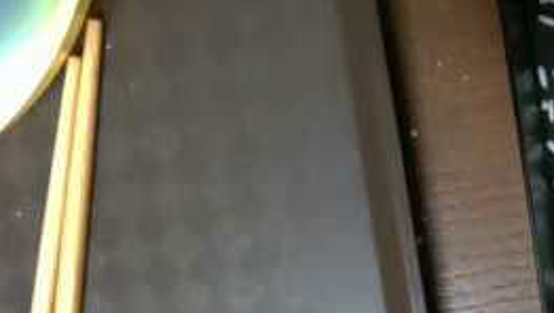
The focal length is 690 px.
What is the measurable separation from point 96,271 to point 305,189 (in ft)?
0.26

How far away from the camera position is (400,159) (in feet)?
0.69

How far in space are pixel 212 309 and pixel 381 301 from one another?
57 millimetres

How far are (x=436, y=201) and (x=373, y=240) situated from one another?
0.076 feet

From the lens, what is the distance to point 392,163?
21.0cm

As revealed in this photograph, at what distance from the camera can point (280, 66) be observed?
22.1 cm

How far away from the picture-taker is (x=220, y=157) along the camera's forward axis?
22.9cm

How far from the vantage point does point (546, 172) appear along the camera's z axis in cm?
19.5

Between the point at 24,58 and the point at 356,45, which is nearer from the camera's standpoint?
the point at 356,45

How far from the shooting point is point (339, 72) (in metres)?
0.21

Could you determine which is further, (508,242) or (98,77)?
(98,77)

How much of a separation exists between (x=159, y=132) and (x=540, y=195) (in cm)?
12.4

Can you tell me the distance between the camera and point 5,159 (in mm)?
253

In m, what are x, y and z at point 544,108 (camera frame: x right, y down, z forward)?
(0.079, -0.014, 0.195)

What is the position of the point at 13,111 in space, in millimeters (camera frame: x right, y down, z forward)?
(-81, -14, 236)

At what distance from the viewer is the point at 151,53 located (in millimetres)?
235

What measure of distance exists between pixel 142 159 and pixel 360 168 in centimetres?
7.3

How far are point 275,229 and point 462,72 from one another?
0.08 metres

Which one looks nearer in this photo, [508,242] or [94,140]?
[508,242]

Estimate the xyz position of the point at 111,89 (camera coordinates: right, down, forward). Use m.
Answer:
(-0.053, -0.021, 0.241)

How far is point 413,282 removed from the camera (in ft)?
0.69
